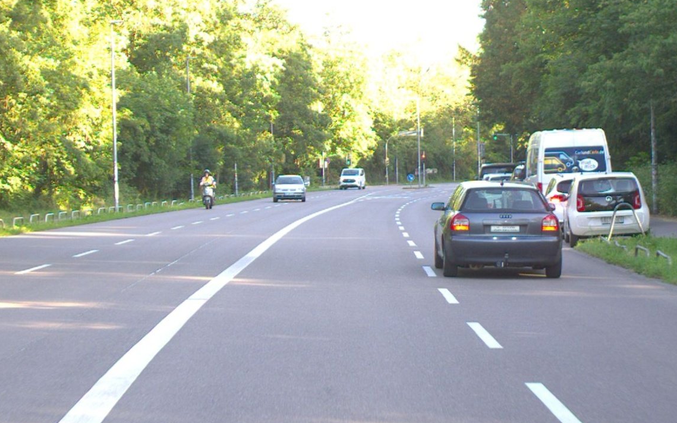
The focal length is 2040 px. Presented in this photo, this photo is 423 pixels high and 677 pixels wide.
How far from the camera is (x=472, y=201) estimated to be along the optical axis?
28.1m

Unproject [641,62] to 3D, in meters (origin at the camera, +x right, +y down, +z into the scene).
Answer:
(7.74, -3.78, 52.01)

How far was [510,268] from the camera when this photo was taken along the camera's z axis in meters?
28.4

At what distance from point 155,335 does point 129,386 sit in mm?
4148

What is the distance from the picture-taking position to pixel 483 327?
66.0 ft

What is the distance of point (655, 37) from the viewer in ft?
185

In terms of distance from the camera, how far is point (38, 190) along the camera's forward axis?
77747 millimetres

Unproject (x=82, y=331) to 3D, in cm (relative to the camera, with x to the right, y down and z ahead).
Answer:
(-238, 110, 1886)

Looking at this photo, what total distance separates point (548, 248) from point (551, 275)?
1.64 m

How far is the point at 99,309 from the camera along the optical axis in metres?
21.6

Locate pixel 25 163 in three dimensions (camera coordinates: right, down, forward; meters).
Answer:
(-11.92, -1.80, 77.35)

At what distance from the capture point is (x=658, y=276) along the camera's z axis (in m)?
29.6

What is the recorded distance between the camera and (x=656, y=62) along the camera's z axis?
51641 millimetres

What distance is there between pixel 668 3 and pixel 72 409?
138 ft

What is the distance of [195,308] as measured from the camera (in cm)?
2197
